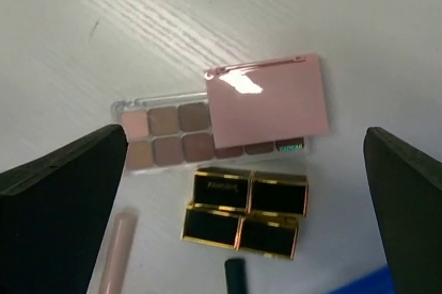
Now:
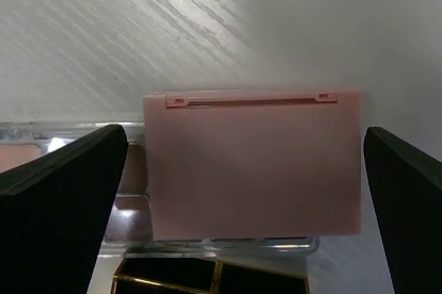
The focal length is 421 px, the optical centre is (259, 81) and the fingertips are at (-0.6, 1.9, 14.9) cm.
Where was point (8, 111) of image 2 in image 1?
[129, 91]
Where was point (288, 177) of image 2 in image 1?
[285, 104]
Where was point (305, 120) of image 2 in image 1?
[290, 72]
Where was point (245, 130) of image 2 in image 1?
[258, 80]
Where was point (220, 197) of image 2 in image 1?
[249, 119]
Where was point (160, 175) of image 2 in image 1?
[216, 113]
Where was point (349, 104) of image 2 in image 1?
[313, 60]
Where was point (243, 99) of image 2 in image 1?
[255, 66]
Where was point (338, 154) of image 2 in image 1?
[310, 88]
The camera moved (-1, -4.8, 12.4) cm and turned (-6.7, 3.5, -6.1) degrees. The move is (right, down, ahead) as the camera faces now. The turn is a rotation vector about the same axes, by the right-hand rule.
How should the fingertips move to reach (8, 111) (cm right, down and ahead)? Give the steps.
Same point in image 1: (129, 91)
Lens distortion: small
With the camera's turn undone = (129, 91) rotated by (6.7, -3.5, 6.1) degrees = (102, 26)
Parallax in x = 102 - 8 = 94 px
Pixels from centre = 102 - 259 = -157 px
Depth = (focal length · move right - pixels from centre · move ahead) / parallax = (421 · (-1) - (-157) · 12.4) / 94 = (-421 - (-1946.8)) / 94 = 1525.8 / 94 = 16.2 cm
Right of the camera ≈ -9.8 cm
Down from the camera ≈ 1.2 cm
Offset = (right, down, depth) - fingertips = (-9.8, 1.2, 16.2) - (-0.6, 1.9, 14.9) = (-9.2, -0.7, 1.3) cm
Between the fingers? no
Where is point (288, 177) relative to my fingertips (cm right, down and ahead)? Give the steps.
Same point in image 1: (285, 104)
Lens distortion: small
With the camera's turn undone = (285, 104) rotated by (6.7, -3.5, 6.1) degrees = (259, 56)
Parallax in y = 56 - 177 = -121 px
Pixels from centre = 56 - 81 = -25 px
Depth = (focal length · move down - pixels from centre · move ahead) / parallax = (421 · (-4.8) - (-25) · 12.4) / (-121) = (-2020.8 - (-310)) / (-121) = -1710.8 / (-121) = 14.1 cm
Right of the camera = (x - centre x) · depth / focal length = (288 - 259) · 14.1 / 421 = 1.0 cm
Down from the camera = (y - centre y) · depth / focal length = (177 - 81) · 14.1 / 421 = 3.2 cm
Offset = (right, down, depth) - fingertips = (1.0, 3.2, 14.1) - (-0.6, 1.9, 14.9) = (1.6, 1.3, -0.8) cm
Between the fingers? yes
